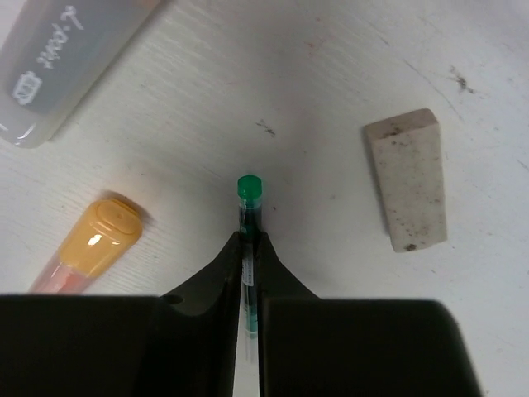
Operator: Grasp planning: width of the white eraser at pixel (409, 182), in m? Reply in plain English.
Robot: A grasp on the white eraser at pixel (409, 182) requires a jaw opening of about 0.021 m.
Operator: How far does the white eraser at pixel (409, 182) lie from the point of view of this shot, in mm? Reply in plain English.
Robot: The estimated depth of the white eraser at pixel (409, 182) from the camera is 109 mm.
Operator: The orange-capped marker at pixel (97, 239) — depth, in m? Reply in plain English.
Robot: The orange-capped marker at pixel (97, 239) lies at roughly 0.135 m from the camera.
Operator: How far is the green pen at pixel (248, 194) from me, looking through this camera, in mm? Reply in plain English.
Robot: The camera is separated from the green pen at pixel (248, 194) by 127 mm.
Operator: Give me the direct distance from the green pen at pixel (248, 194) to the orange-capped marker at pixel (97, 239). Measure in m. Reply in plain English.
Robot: The estimated distance from the orange-capped marker at pixel (97, 239) to the green pen at pixel (248, 194) is 0.067 m.
